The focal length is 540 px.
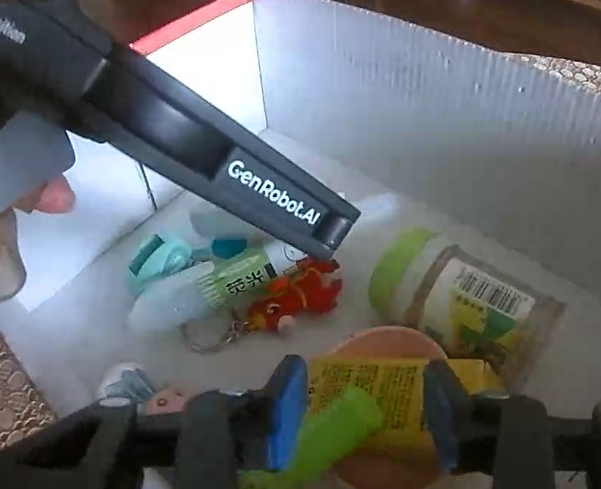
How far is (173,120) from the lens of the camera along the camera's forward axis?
0.122 meters

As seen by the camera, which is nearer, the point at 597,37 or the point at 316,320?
the point at 316,320

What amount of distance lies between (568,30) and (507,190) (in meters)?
1.500

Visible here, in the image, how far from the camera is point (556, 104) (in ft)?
0.684

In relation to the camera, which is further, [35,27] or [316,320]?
[316,320]

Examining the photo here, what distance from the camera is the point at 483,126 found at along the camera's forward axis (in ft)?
0.800

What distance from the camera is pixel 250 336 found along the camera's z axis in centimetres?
26.1

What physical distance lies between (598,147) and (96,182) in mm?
253

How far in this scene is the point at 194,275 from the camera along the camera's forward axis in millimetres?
260

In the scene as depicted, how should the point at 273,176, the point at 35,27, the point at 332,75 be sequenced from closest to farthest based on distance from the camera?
the point at 35,27 → the point at 273,176 → the point at 332,75

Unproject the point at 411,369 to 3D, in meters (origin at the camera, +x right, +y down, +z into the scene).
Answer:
(0.039, 0.044, 0.184)

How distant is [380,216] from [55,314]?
0.195 m

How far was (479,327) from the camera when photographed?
20.6cm

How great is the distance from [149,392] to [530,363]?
0.173 meters

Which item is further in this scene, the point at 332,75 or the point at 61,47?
the point at 332,75

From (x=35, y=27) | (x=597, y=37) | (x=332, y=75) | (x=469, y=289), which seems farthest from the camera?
(x=597, y=37)

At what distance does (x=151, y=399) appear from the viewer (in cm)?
24.2

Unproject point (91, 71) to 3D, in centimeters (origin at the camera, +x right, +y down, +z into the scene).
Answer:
(-4.7, -3.7, 10.9)

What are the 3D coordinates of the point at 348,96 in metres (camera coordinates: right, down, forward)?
(0.026, -0.084, 0.298)

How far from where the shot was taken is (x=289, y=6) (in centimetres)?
28.6

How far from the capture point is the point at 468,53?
22.7 cm

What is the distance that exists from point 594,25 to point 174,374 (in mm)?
1707

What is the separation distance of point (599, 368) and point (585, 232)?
6.6 cm
